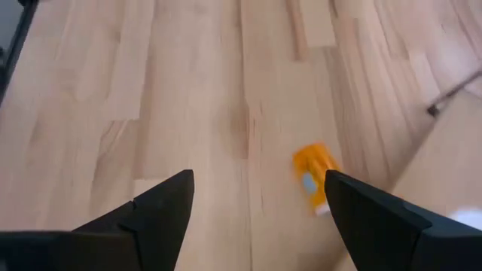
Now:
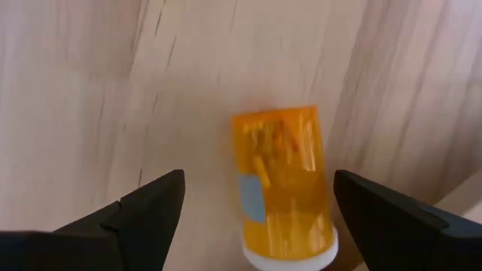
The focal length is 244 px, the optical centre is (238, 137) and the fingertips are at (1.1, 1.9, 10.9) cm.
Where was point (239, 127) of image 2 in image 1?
[296, 160]
